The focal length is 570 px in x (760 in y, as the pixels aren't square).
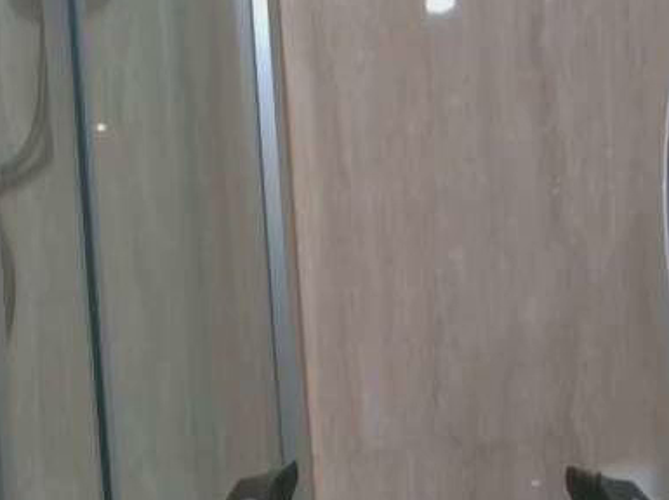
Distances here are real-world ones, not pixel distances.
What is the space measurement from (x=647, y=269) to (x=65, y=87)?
0.610m

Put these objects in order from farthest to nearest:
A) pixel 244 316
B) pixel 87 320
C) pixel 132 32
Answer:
1. pixel 244 316
2. pixel 132 32
3. pixel 87 320

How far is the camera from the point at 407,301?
69.2 centimetres

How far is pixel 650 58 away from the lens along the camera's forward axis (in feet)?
2.193

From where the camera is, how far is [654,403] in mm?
619

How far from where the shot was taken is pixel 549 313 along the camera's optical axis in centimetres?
65.3

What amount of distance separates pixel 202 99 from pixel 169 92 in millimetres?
69

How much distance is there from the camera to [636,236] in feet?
2.107

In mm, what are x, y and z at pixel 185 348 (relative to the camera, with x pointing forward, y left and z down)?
(523, 132, 68)

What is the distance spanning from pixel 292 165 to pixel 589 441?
448 millimetres

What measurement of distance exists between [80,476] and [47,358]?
0.200 ft

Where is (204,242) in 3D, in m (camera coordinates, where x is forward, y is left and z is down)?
(0.568, 0.124, -0.004)

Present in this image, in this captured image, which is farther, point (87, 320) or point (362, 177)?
point (362, 177)

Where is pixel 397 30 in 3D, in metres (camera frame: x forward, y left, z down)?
(0.736, -0.081, -0.210)

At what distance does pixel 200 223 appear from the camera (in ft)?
1.842

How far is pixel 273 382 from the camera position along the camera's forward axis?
2.289 feet

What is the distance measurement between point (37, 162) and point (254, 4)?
42.7 cm

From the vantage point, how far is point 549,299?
2.149 ft

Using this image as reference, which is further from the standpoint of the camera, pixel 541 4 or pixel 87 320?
pixel 541 4

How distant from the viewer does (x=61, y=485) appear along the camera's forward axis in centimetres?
36.3

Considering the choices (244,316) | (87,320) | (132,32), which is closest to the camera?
(87,320)

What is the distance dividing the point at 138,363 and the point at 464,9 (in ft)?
1.682

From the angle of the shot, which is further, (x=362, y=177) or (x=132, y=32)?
(x=362, y=177)
